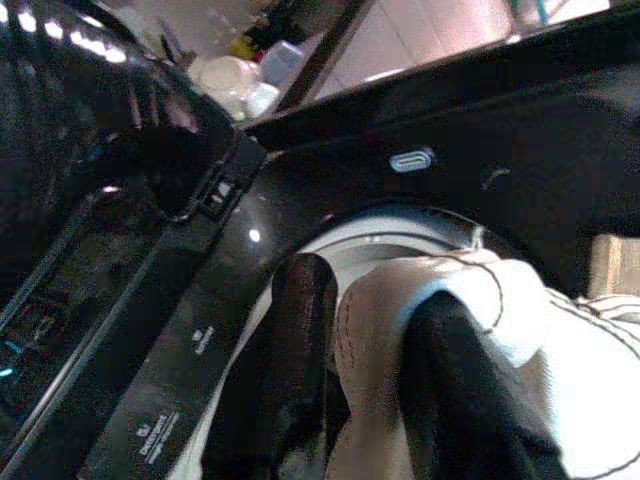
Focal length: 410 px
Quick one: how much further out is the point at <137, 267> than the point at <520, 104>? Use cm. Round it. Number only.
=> 13
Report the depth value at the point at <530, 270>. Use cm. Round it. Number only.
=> 9
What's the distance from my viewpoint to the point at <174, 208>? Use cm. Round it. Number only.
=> 46
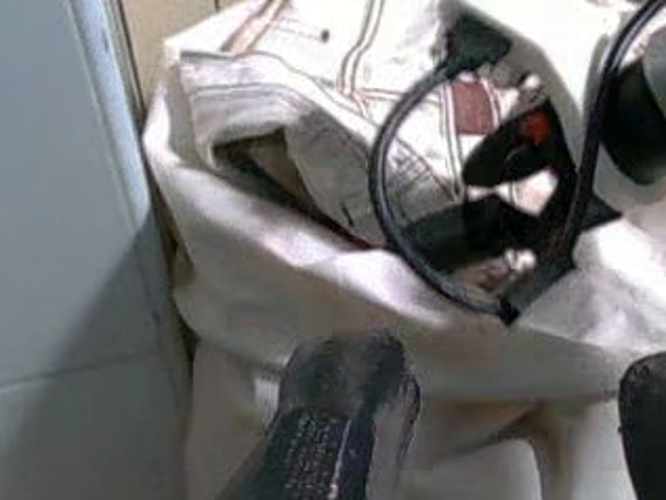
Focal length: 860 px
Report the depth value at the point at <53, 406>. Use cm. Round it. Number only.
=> 44
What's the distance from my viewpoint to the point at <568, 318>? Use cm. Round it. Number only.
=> 33
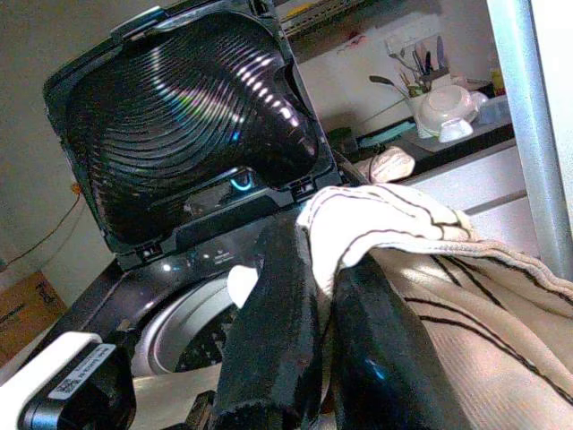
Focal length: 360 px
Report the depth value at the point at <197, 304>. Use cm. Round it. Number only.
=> 75
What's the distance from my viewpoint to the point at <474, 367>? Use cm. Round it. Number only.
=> 8
